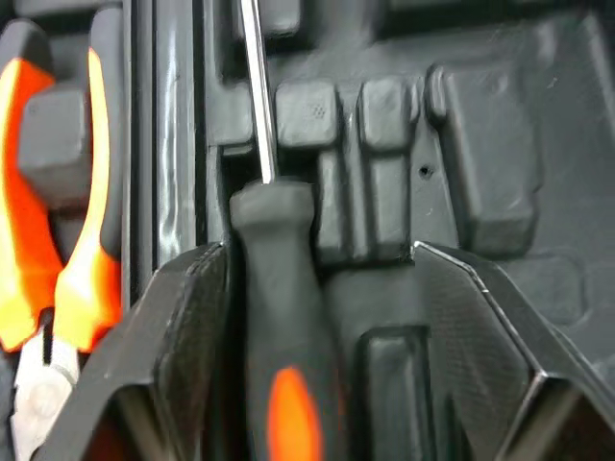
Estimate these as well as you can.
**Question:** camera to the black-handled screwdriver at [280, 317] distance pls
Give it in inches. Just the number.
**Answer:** 3.6

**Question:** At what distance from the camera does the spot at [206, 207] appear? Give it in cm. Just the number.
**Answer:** 10.6

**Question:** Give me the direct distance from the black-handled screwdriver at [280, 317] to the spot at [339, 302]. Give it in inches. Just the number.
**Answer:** 1.0

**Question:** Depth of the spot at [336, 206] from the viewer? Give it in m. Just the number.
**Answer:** 0.105

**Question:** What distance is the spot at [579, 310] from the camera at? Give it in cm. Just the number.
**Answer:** 9.7

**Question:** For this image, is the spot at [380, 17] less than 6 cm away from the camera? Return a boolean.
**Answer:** false

